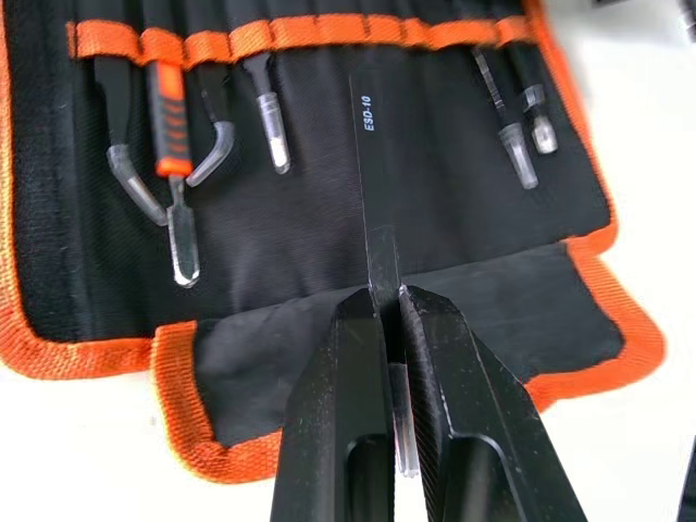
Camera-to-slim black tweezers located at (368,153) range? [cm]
12.1
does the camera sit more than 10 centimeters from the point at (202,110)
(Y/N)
Y
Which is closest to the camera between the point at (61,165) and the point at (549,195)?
point at (61,165)
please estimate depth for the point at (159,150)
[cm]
13.1
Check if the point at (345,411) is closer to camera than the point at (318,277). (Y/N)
Y
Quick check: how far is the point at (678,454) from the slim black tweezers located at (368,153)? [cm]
14.1
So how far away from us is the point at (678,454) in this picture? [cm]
13.9
